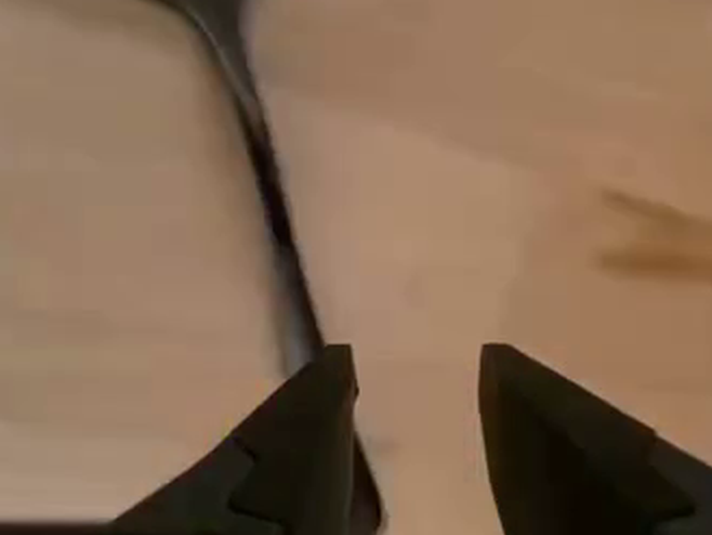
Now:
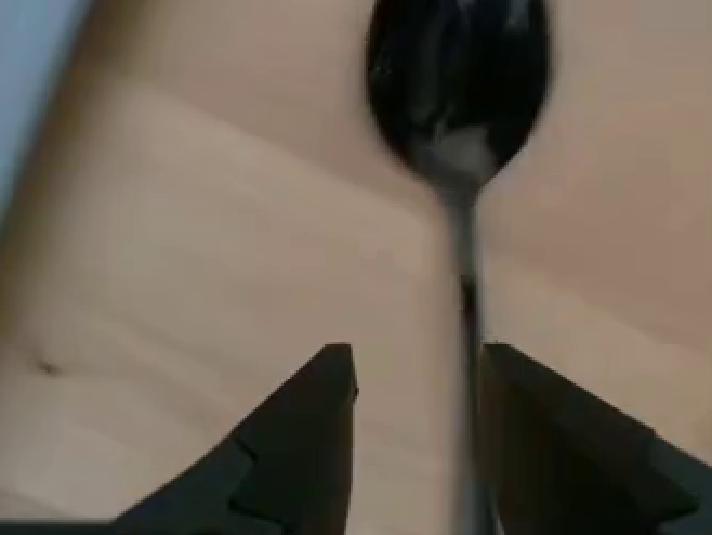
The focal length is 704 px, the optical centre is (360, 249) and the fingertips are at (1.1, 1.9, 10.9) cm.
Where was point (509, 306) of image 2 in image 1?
[300, 140]
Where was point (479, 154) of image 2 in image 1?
out of view
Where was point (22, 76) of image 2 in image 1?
out of view
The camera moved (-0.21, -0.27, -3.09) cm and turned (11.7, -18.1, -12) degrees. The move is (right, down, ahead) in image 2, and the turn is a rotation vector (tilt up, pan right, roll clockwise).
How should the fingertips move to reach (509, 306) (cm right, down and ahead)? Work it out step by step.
Same point in image 1: (300, 140)
Lens distortion: small
Corrected for the turn = (300, 140) rotated by (-11.7, 18.1, 12) degrees = (533, 297)
Parallax in x = 533 − 509 = 24 px
Pixels from centre = 533 − 360 = 173 px
Depth = (focal length × move right − pixels from centre × move ahead) ÷ parallax = (704 × (-0.21) − 173 × (-3.09)) ÷ 24 = (-147.84 − (-534.57)) ÷ 24 = 386.73 ÷ 24 = 16.1 cm
Right of the camera = (x − centre x) × depth ÷ focal length = (509 − 360) × 16.1 ÷ 704 = 3.4 cm
Down from the camera = (y − centre y) × depth ÷ focal length = (306 − 249) × 16.1 ÷ 704 = 1.3 cm
From the fingertips = (right, down, depth) − fingertips = (3.4, 1.3, 16.1) − (1.1, 1.9, 10.9) = (2.3, -0.6, 5.2) cm
Would closing now pinch that exact spot? no
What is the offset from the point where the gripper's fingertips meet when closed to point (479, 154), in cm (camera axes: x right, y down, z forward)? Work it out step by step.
Same point in image 1: out of view, so can't triangulate
Estimated depth ≈ 14.4 cm
Right of the camera = (x − centre x) × depth ÷ focal length = (479 − 360) × 14.4 ÷ 704 = 2.4 cm
Down from the camera = (y − centre y) × depth ÷ focal length = (154 − 249) × 14.4 ÷ 704 = -1.9 cm
From the fingertips = (right, down, depth) − fingertips = (2.4, -1.9, 14.4) − (1.1, 1.9, 10.9) = (1.3, -3.8, 3.5) cm
Would closing now pinch that exact spot? no
